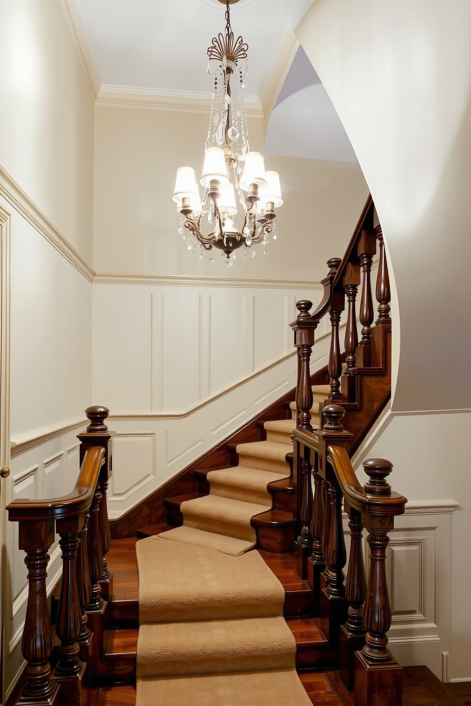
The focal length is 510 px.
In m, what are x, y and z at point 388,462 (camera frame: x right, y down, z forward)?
(0.58, 0.42, 1.94)

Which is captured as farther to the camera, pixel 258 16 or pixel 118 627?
pixel 258 16

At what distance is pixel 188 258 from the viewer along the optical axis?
460 centimetres

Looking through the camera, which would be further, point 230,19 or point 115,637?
point 230,19

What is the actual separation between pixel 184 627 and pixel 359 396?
4.98 feet

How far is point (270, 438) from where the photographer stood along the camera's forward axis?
436 centimetres

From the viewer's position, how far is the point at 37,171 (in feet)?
9.10

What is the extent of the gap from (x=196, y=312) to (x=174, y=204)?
100cm

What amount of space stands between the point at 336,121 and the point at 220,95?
1079 mm

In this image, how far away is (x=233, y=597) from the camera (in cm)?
257

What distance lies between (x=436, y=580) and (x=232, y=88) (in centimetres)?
428

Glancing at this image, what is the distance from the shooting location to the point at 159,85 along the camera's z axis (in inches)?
178

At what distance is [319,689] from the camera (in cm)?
224

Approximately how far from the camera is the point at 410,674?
9.76 ft

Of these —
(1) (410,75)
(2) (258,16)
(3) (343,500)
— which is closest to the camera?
(1) (410,75)

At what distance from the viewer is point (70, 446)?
11.6 feet

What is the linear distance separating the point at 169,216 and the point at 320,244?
1495 millimetres

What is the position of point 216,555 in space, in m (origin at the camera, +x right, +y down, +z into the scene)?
(-0.12, 1.24, 3.13)

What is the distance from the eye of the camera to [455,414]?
3.07 metres

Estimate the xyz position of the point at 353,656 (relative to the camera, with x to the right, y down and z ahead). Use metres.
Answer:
(0.49, 1.25, 2.10)

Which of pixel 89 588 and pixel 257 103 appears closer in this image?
pixel 89 588

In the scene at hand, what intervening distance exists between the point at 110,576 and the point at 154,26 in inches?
147

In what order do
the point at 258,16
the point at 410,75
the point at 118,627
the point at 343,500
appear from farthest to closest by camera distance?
1. the point at 258,16
2. the point at 343,500
3. the point at 118,627
4. the point at 410,75
